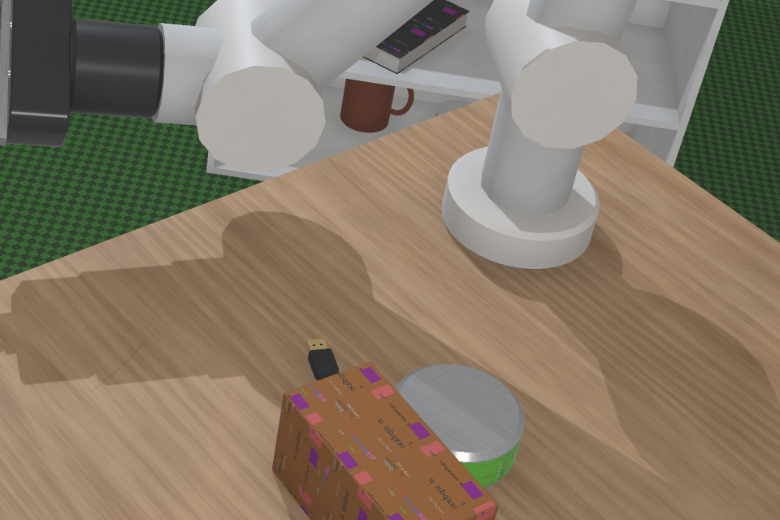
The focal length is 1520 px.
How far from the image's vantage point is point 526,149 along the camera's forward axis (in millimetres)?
1081

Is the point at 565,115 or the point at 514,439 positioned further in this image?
the point at 565,115

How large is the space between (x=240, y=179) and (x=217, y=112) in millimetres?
1549

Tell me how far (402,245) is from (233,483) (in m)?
0.27

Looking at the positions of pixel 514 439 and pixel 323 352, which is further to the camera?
pixel 323 352

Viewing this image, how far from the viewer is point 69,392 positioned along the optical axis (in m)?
0.96

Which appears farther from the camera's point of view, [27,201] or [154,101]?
[27,201]

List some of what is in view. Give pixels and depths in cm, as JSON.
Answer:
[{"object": "USB stick", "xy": [321, 359], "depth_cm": 100.2}]

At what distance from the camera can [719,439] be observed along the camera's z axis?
1.01 meters

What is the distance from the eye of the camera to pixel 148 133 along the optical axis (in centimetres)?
262.8

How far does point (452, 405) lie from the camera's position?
950 mm

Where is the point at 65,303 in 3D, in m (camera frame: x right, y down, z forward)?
(-0.218, 0.029, 1.019)

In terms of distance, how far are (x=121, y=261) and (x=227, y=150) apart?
0.11 m

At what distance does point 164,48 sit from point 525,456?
36.2 centimetres

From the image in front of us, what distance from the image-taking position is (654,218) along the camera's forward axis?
3.923 feet

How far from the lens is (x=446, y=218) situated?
44.87 inches

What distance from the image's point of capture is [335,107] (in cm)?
275.6

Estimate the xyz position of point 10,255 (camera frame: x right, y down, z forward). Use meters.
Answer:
(-0.583, -0.007, 2.332)
